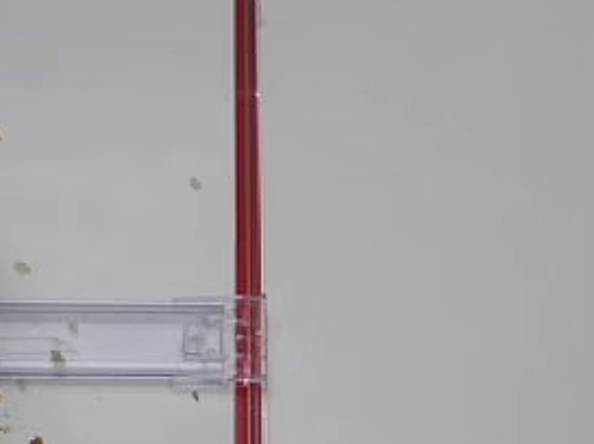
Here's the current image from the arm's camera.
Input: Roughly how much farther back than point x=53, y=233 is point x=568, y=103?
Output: Behind point x=53, y=233, at a greater camera distance, sits point x=568, y=103, by 7.4 cm.
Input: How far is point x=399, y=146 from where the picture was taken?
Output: As far as I can tell, point x=399, y=146 is 47.2 cm from the camera.
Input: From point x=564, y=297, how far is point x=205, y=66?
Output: The distance from point x=564, y=297 to point x=205, y=66 is 19.5 cm.
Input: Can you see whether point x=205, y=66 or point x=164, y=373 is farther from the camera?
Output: Of point x=205, y=66 and point x=164, y=373, the camera is farther from point x=205, y=66.
